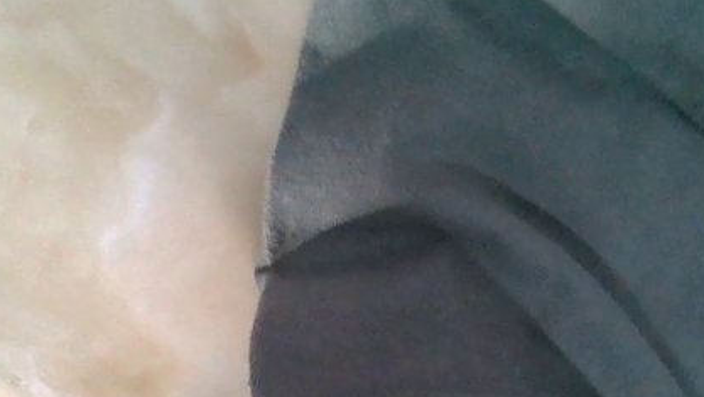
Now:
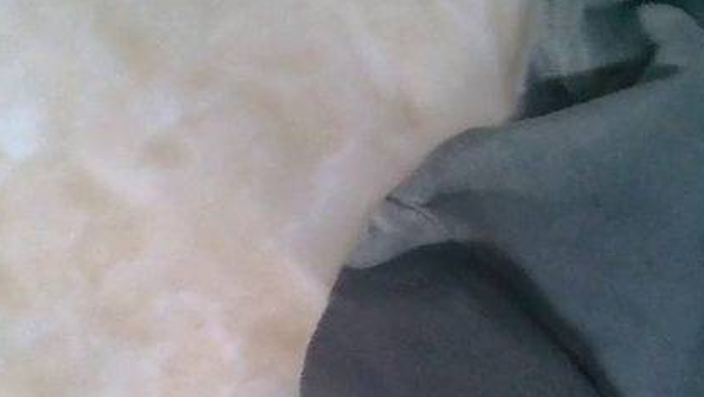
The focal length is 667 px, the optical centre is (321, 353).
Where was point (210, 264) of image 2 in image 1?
[9, 304]
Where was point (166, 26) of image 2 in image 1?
out of view
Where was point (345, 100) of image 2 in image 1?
[144, 49]
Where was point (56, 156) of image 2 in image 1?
out of view
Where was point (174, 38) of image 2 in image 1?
out of view
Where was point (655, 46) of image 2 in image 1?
out of view
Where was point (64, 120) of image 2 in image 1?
out of view
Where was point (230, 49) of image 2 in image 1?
out of view
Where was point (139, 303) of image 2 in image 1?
out of view
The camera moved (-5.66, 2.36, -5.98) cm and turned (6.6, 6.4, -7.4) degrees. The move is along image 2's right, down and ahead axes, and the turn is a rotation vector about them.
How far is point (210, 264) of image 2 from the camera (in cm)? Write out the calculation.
In image 1: (9, 304)
Lens distortion: small
With the camera's turn undone = (9, 304) rotated by (-6.6, -6.4, 7.4) degrees = (-80, 333)
Disparity in x = -80 − 210 = -290 px
Pixels from centre = -80 − 321 = -401 px
Depth = (focal length × move right − pixels from centre × move ahead) ÷ disparity = (667 × (-5.66) − (-401) × (-5.98)) ÷ (-290) = (-3775.22 − 2397.98) ÷ (-290) = -6173.2 ÷ (-290) = 21.3 cm
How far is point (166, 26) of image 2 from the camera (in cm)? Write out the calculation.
In image 1: out of view, so can't triangulate
Depth ≈ 20.1 cm
